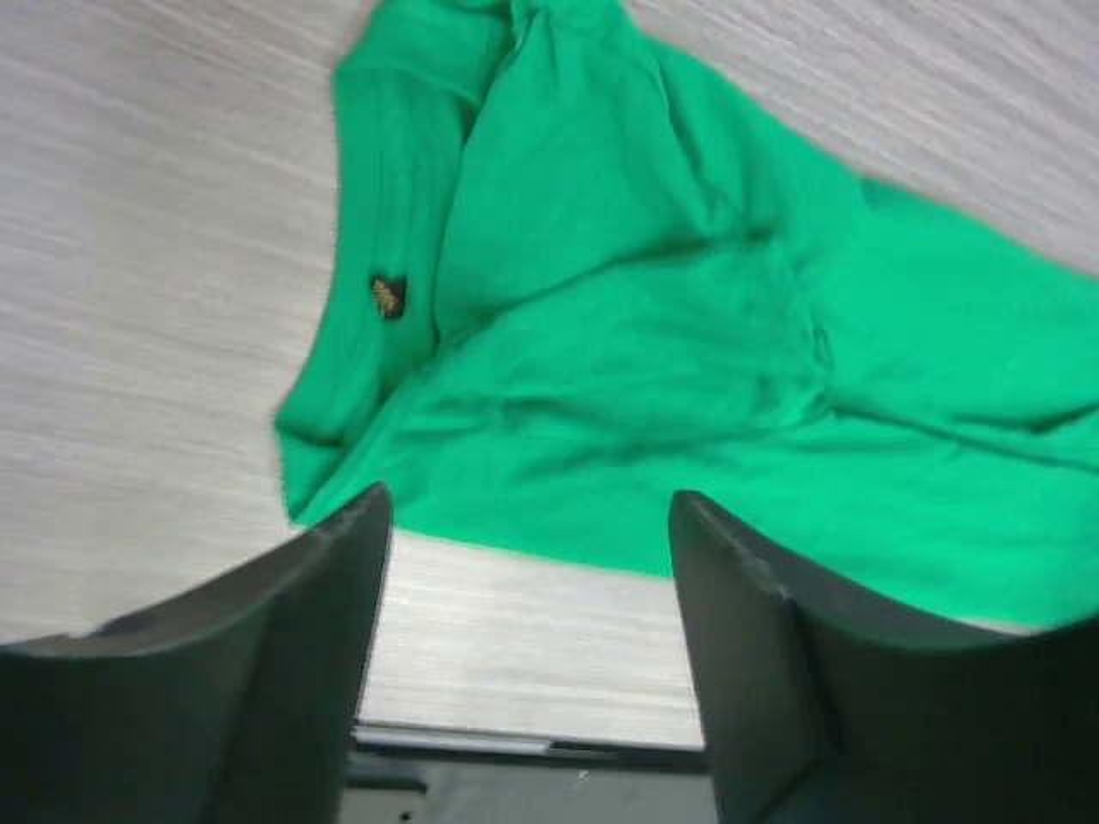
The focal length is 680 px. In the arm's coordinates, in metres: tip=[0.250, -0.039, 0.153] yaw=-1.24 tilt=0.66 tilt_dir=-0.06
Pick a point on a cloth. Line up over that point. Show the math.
Cloth: at (615, 296)
Spot straight below the gripper: (443, 373)
Offset right in the picture ~ 0.076 m
Offset up in the picture ~ 0.029 m
Picture right, in the arm's axes = (cos(yaw), sin(yaw)) = (cos(-1.24), sin(-1.24)) = (0.325, -0.946)
Picture up, in the arm's axes = (-sin(yaw), cos(yaw)) = (0.946, 0.325)
Move = offset right * picture right + offset up * picture up = 0.076 * (0.325, -0.946) + 0.029 * (0.946, 0.325) = (0.052, -0.062) m
New position = tip + move = (0.250, -0.039) + (0.052, -0.062) = (0.302, -0.101) m
Distance to move = sqrt(0.052**2 + (-0.062)**2) = 0.081 m
Lined up already (within 0.02 m)? 0.081 >= 0.02, so no
